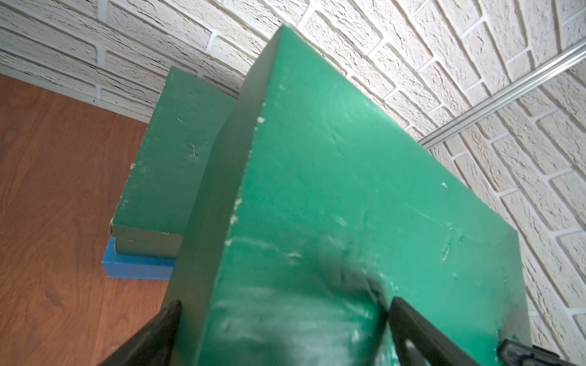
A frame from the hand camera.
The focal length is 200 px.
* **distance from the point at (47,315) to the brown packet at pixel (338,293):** No brown packet visible
